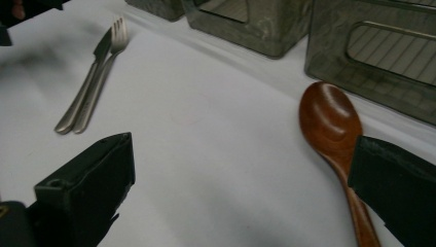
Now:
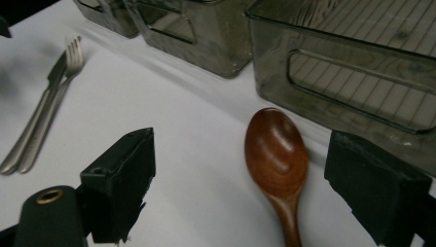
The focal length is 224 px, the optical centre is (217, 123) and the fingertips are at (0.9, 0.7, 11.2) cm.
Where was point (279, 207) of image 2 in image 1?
[335, 167]
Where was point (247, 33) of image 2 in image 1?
[298, 14]
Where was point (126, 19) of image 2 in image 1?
[172, 1]
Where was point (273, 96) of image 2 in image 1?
[321, 74]
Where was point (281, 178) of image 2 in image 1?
[335, 144]
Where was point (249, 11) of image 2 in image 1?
out of view
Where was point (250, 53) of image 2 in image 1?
[299, 32]
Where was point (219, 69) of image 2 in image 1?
[266, 49]
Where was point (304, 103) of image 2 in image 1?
[357, 79]
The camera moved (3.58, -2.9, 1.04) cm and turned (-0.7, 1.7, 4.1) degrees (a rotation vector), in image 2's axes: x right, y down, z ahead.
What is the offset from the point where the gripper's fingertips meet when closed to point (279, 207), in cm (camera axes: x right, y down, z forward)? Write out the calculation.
Same point in image 1: (335, 167)
Lens distortion: small
Corrected for the turn = (335, 167) rotated by (0.7, -1.7, -4.1) degrees = (329, 155)
Shift in y = 155 − 207 = -52 px
Pixels from centre = 155 − 123 = 32 px
Depth = (focal length × move down − pixels from centre × move ahead) ÷ shift = (224 × (-2.9) − 32 × 1.04) ÷ (-52) = (-649.6 − 33.28) ÷ (-52) = -682.88 ÷ (-52) = 13.1 cm
Right of the camera = (x − centre x) × depth ÷ focal length = (279 − 217) × 13.1 ÷ 224 = 3.6 cm
Down from the camera = (y − centre y) × depth ÷ focal length = (207 − 123) × 13.1 ÷ 224 = 4.9 cm
From the fingertips = (right, down, depth) − fingertips = (3.6, 4.9, 13.1) − (0.9, 0.7, 11.2) = (2.7, 4.2, 1.9) cm
Is that point where the fingertips would close? no
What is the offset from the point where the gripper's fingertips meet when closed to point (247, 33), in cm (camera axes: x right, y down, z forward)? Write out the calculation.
Same point in image 1: (298, 14)
Lens distortion: small
Corrected for the turn = (298, 14) rotated by (0.7, -1.7, -4.1) degrees = (283, 6)
Shift in x = 283 − 247 = 36 px
Pixels from centre = 283 − 217 = 66 px
Depth = (focal length × move right − pixels from centre × move ahead) ÷ shift = (224 × 3.58 − 66 × 1.04) ÷ 36 = (801.92 − 68.64) ÷ 36 = 733.28 ÷ 36 = 20.4 cm
Right of the camera = (x − centre x) × depth ÷ focal length = (247 − 217) × 20.4 ÷ 224 = 2.7 cm
Down from the camera = (y − centre y) × depth ÷ focal length = (33 − 123) × 20.4 ÷ 224 = -8.2 cm
From the fingertips = (right, down, depth) − fingertips = (2.7, -8.2, 20.4) − (0.9, 0.7, 11.2) = (1.8, -8.9, 9.2) cm
Is that point where the fingertips would close? no
